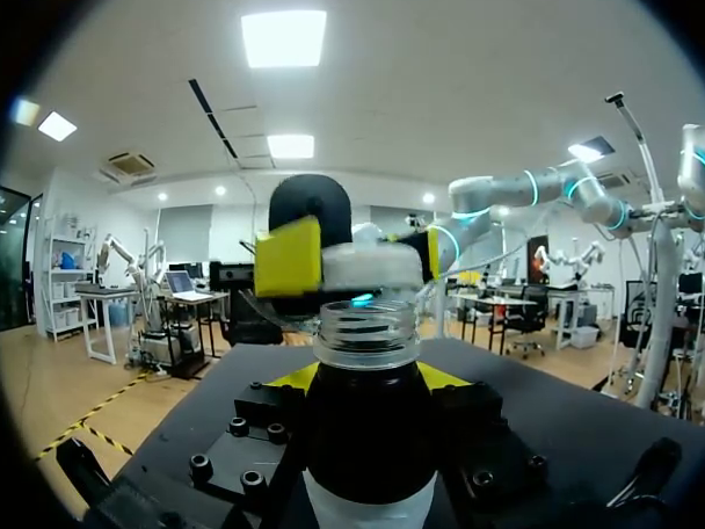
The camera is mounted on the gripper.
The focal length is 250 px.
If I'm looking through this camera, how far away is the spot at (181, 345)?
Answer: 162.8 centimetres
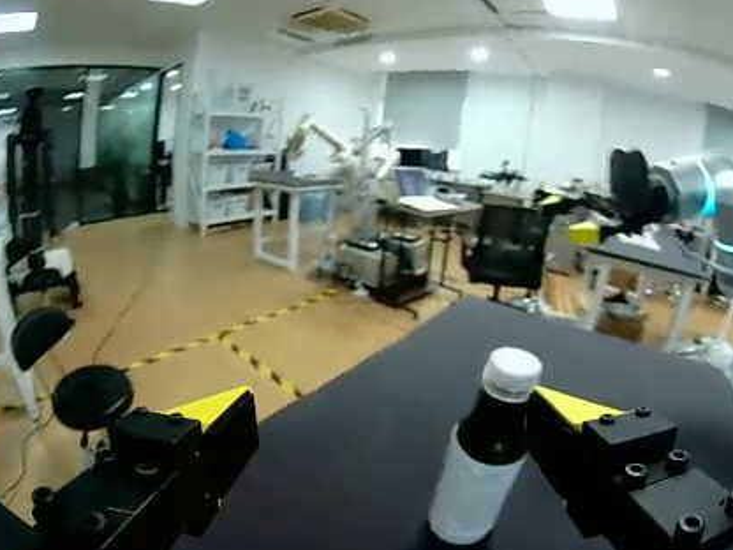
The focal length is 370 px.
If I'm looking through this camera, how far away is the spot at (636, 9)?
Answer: 143.7 centimetres
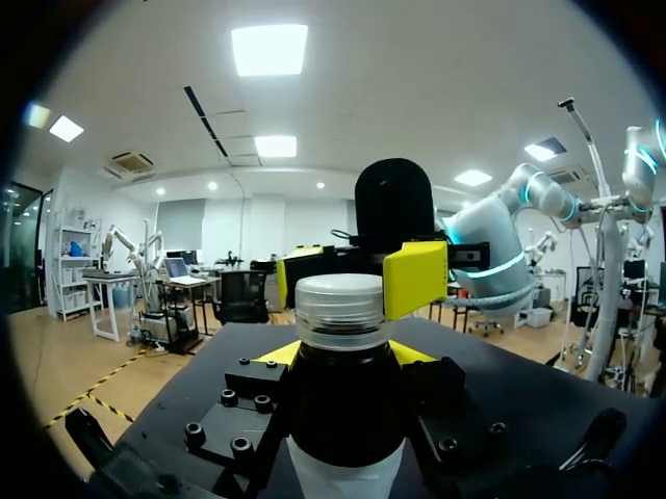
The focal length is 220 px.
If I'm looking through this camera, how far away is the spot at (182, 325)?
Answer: 166.2 centimetres
